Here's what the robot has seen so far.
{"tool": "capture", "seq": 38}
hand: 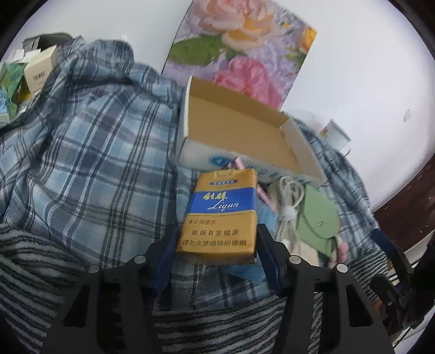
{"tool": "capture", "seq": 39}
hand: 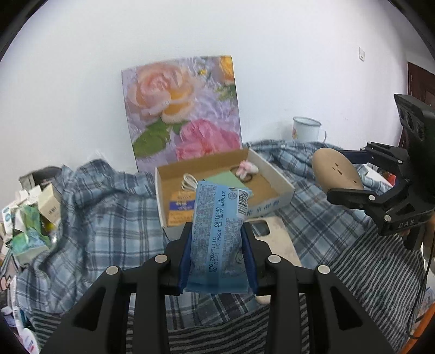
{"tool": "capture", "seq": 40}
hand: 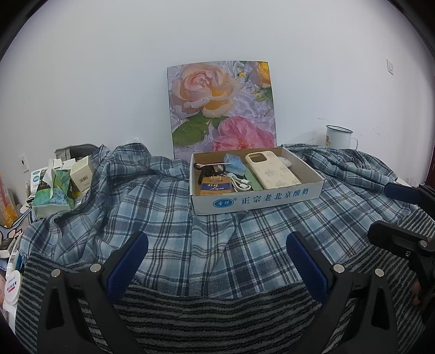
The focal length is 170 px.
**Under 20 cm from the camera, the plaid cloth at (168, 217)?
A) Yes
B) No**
B

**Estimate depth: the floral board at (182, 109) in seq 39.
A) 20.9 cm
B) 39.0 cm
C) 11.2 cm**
B

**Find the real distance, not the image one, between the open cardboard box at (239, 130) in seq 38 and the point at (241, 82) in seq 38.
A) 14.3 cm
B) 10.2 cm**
A

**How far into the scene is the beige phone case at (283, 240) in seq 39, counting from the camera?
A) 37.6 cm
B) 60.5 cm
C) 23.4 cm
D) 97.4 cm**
C

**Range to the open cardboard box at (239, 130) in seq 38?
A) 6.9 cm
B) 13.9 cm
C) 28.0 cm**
C

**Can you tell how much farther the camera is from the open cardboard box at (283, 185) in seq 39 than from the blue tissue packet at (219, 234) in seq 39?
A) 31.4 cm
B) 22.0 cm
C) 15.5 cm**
B

